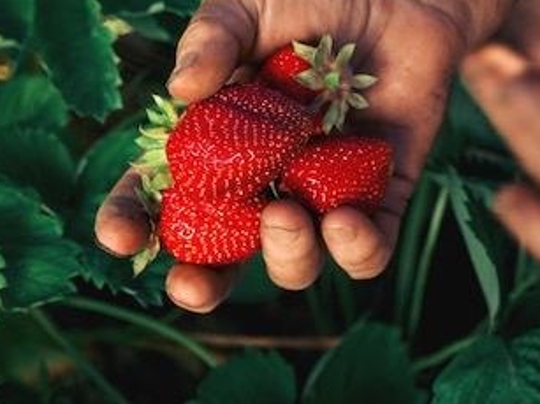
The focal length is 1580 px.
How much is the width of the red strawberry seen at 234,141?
I'd say 3.2 cm.
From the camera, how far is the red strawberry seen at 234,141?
46.2 cm.
